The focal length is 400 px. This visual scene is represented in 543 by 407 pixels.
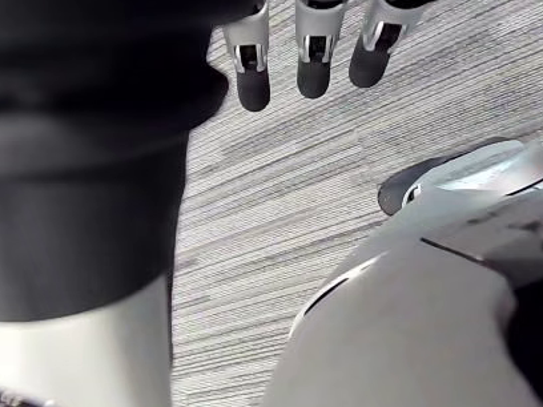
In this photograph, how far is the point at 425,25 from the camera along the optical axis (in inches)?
21.19

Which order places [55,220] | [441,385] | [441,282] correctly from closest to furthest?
[55,220]
[441,385]
[441,282]

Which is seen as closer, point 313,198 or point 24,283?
point 24,283

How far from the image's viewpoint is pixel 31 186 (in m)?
0.06

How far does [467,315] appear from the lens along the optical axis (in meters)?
0.12

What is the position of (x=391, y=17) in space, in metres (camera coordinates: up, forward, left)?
(0.060, 0.128, -0.039)

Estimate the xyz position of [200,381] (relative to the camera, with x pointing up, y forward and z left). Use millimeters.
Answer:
(-310, 724, 124)

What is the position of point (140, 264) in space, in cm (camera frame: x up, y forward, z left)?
(-1.2, 8.0, 2.6)

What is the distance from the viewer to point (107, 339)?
0.08m

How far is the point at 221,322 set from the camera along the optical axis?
700mm

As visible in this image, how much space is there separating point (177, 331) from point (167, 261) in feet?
2.28

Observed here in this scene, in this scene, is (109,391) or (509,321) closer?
(109,391)

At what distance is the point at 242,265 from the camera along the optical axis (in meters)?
0.68

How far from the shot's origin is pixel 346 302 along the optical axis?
5.93 inches

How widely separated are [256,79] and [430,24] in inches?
17.81

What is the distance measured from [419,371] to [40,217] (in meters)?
0.10

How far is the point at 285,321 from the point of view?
652mm

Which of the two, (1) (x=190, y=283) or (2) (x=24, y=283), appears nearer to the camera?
(2) (x=24, y=283)

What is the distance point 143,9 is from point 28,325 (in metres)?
0.06

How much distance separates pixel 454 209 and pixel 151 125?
220mm

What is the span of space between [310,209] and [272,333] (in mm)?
212

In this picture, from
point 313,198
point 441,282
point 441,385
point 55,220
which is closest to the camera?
point 55,220

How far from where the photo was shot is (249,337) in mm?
680
